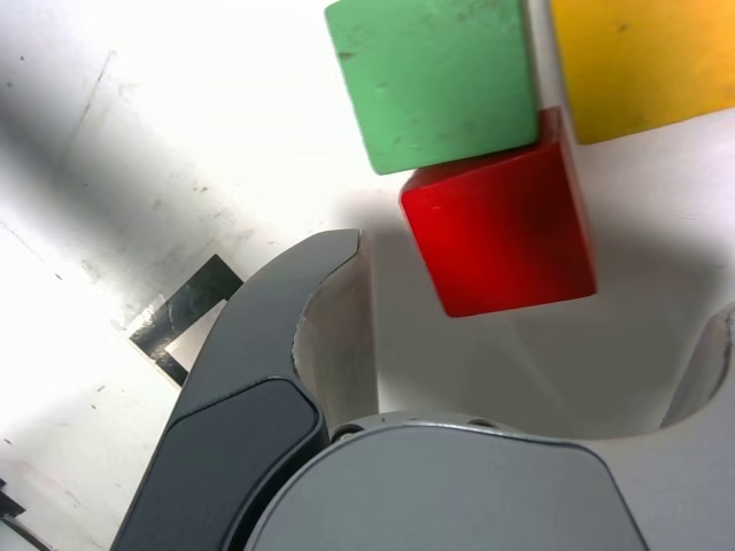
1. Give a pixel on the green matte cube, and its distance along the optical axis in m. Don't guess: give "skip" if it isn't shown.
(438, 74), 0.10 metres
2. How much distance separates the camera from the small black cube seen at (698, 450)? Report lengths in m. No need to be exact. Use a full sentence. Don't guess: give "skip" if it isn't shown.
skip
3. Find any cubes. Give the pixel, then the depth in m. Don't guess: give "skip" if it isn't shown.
(501, 229), 0.11 metres
